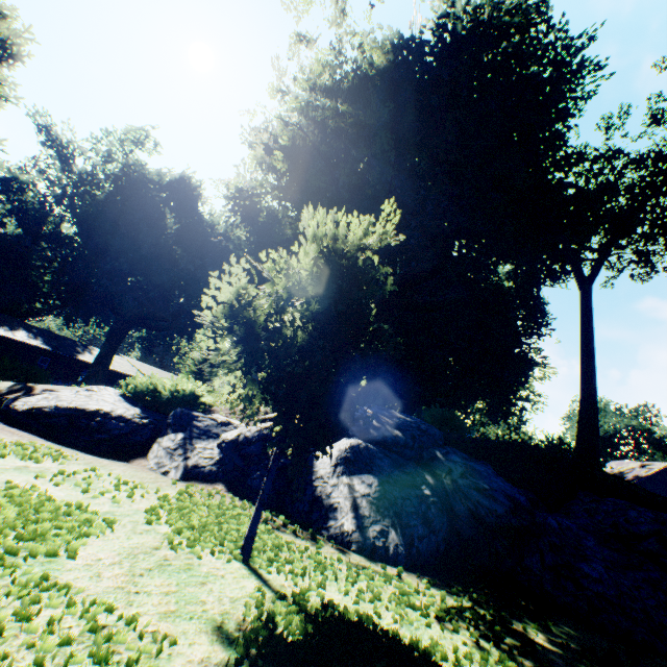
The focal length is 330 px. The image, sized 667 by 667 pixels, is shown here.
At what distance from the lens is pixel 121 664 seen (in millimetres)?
2141

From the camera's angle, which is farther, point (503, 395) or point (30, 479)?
point (503, 395)

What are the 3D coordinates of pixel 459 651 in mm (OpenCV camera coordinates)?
(1258, 3189, 3340)

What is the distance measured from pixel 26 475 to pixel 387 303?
941 inches

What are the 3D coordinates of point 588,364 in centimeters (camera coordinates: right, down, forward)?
(1025, 124, 1341)

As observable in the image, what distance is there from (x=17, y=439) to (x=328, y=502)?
6.51 metres

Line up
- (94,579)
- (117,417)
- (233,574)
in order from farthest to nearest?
1. (117,417)
2. (233,574)
3. (94,579)

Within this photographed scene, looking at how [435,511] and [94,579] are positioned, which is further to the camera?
[435,511]

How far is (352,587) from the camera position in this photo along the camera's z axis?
4.31 meters

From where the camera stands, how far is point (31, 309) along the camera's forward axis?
165ft

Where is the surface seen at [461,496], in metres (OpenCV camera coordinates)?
(2.72, 3.47, 7.09)

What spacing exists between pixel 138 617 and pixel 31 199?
137 ft

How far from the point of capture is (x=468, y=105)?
1750cm

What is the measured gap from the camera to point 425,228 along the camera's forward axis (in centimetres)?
2328

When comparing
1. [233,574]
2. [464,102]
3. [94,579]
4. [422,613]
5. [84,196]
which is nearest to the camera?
[94,579]

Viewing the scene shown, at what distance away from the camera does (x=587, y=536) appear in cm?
677

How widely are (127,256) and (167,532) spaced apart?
37471mm

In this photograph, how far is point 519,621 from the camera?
4746mm

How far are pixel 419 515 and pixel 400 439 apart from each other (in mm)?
2040

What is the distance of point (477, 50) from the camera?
17203 millimetres

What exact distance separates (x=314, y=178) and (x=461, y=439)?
16341 millimetres

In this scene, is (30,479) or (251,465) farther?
(251,465)

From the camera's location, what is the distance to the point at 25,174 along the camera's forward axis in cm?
3145
